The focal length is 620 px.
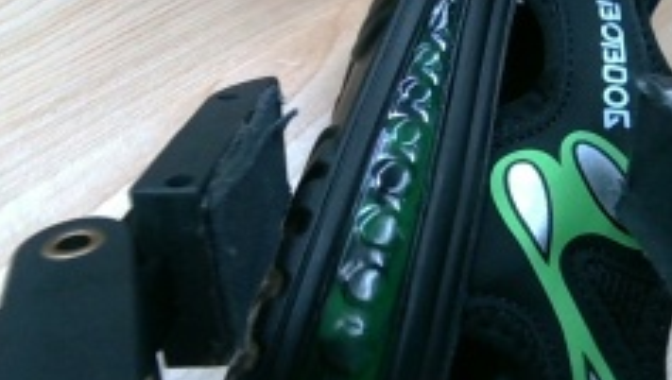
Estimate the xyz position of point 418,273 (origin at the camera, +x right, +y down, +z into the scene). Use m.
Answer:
(0.012, 0.012, 0.091)

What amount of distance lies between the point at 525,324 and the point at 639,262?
2.4 centimetres

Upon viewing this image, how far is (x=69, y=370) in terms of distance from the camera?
5.8 cm

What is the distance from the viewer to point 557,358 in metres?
0.095

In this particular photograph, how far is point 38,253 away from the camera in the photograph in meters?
0.072

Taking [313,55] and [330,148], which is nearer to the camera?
[330,148]

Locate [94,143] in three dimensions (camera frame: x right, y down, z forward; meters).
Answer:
(-0.073, -0.015, 0.199)

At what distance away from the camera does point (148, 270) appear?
0.248 ft

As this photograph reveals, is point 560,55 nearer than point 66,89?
Yes

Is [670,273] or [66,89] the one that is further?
[66,89]

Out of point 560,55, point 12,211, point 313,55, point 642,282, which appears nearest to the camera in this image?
point 642,282

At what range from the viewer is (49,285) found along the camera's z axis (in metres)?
0.068

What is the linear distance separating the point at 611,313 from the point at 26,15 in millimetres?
221

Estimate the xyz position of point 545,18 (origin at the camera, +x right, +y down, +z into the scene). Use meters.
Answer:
(0.045, -0.037, 0.126)

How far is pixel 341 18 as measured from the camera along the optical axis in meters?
0.219

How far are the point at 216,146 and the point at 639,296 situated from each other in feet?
0.237

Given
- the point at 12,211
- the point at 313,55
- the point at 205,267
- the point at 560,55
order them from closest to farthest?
the point at 205,267, the point at 560,55, the point at 12,211, the point at 313,55

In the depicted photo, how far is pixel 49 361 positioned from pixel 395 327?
0.044m

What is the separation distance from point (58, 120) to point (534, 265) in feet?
0.534

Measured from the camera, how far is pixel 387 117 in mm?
101

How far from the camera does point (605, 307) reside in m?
0.098

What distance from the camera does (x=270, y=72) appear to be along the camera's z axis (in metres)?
0.208

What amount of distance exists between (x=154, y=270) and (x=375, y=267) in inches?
1.20
